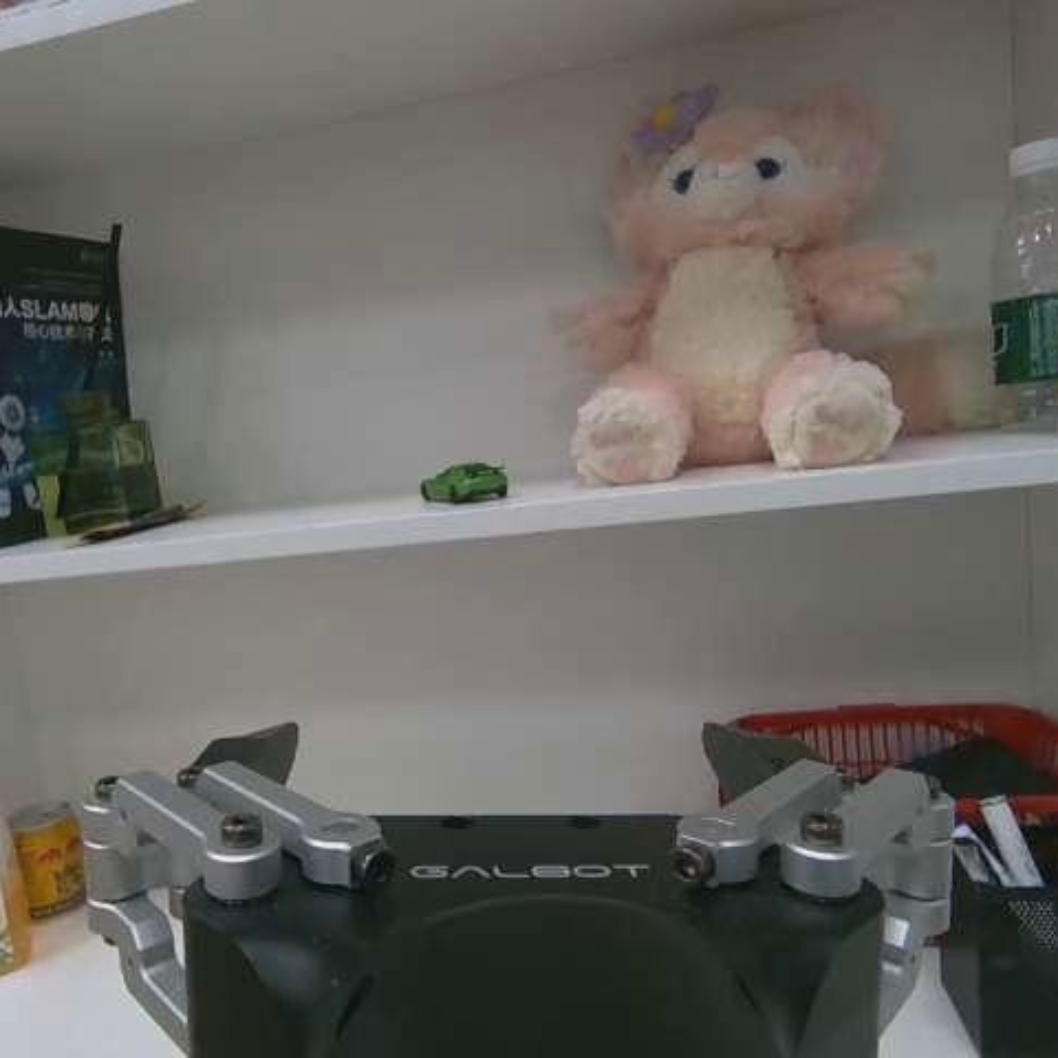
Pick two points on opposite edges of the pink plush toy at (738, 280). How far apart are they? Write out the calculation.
Physical size ≈ 19.0 cm
Edge pixels: (633, 287), (923, 268)
Size in the image = √((923 - 633)² + (287 - 268)²) = 291 px
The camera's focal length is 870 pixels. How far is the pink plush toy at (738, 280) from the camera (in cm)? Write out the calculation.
Distance = focal length · physical size / size in the image = 870 · 19.0 / 291 = 56.8 cm
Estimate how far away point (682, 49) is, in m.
0.682
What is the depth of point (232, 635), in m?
0.861
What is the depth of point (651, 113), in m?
0.655
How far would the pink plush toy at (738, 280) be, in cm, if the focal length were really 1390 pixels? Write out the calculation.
Distance = focal length · physical size / size in the image = 1390 · 19.0 / 291 = 90.8 cm
